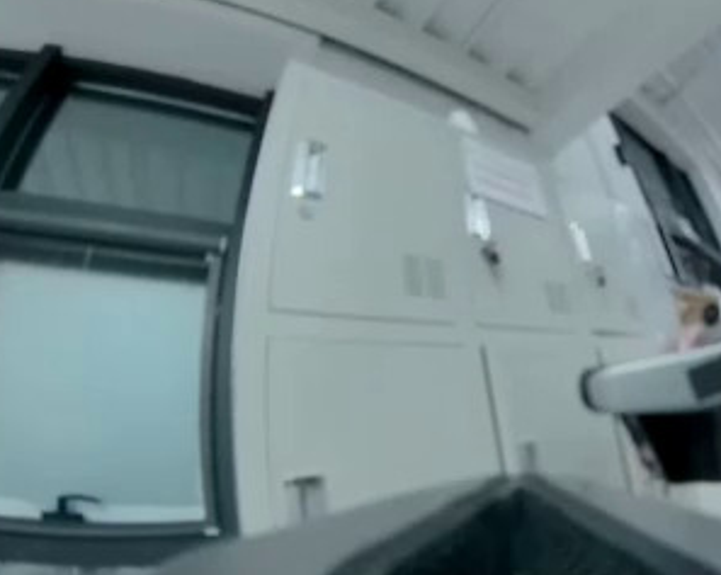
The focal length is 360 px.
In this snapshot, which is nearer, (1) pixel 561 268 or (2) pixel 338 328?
(2) pixel 338 328

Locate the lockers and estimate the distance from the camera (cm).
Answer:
(389, 285), 50.6 cm

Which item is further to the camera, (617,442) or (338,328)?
(617,442)

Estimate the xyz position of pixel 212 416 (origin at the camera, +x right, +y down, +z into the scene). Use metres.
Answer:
(-0.400, 0.325, 0.981)

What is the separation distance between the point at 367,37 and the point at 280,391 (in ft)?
4.77

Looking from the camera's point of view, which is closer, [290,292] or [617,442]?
[290,292]

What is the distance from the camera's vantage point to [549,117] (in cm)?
155.0

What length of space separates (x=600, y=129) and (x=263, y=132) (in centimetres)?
236.6

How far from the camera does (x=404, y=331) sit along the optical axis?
484 millimetres

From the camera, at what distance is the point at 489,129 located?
158.1cm

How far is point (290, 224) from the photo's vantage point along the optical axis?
49.4 centimetres

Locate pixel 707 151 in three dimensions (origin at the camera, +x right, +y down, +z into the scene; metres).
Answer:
(5.562, -2.491, 4.037)

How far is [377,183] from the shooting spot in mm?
574

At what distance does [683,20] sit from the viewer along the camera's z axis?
88.9 cm

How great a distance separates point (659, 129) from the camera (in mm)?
3691

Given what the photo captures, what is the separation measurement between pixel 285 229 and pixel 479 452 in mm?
384

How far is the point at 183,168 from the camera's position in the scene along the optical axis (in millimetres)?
1407

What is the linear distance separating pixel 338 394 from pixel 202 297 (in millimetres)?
891
